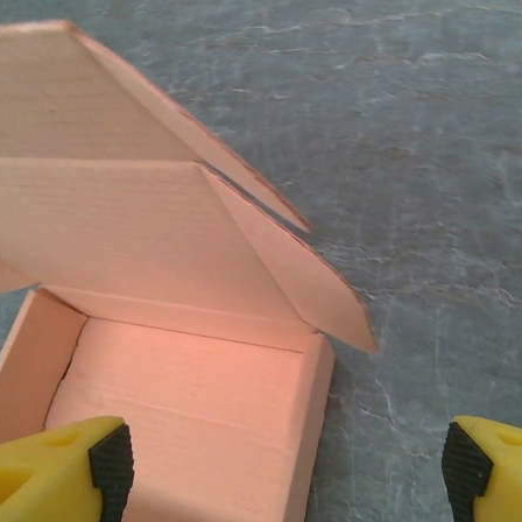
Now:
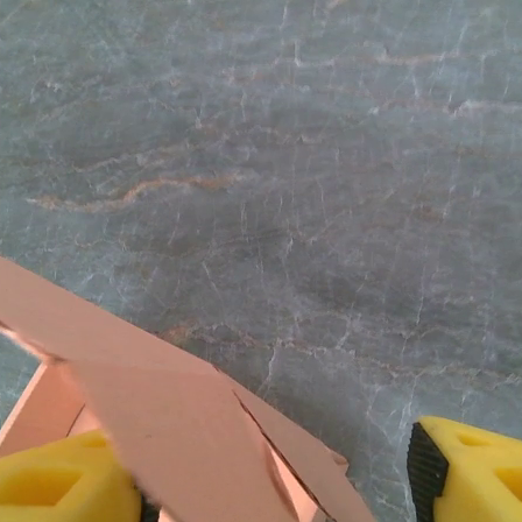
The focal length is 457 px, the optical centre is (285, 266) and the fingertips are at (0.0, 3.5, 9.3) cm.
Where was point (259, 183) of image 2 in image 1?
[234, 138]
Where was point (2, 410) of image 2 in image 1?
out of view
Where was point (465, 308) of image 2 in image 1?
[434, 231]
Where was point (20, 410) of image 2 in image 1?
[6, 358]
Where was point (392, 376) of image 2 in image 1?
[370, 299]
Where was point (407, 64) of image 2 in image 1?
[369, 24]
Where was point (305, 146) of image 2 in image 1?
[277, 102]
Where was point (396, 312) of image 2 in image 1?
[371, 241]
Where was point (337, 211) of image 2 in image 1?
[310, 157]
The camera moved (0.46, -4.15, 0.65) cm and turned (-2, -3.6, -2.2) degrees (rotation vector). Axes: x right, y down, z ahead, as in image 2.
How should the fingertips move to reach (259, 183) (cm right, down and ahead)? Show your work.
In image 1: (234, 138)
Lens distortion: small
Corrected for the turn = (234, 138) rotated by (2, 3.6, 2.2) degrees = (268, 120)
Parallax in y = 120 - 183 = -63 px
Pixels from centre = 120 - 266 = -146 px
Depth = (focal length · move down - pixels from centre · move ahead) / parallax = (457 · (-4.15) - (-146) · 0.65) / (-63) = (-1896.55 - (-94.9)) / (-63) = -1801.65 / (-63) = 28.6 cm
Right of the camera = (x - centre x) · depth / focal length = (259 - 285) · 28.6 / 457 = -1.6 cm
Down from the camera = (y - centre y) · depth / focal length = (183 - 266) · 28.6 / 457 = -5.2 cm
Offset = (right, down, depth) - fingertips = (-1.6, -5.2, 28.6) - (0.0, 3.5, 9.3) = (-1.6, -8.7, 19.3) cm
Is that point where the fingertips would close? no
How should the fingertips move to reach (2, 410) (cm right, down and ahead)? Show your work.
In image 1: out of view, so can't triangulate
Depth by eye ≈ 27.6 cm
Right of the camera ≈ -17.3 cm
Down from the camera ≈ 8.8 cm
Offset = (right, down, depth) - fingertips = (-17.3, 8.8, 27.6) - (0.0, 3.5, 9.3) = (-17.3, 5.3, 18.3) cm
Is that point where the fingertips would close? no
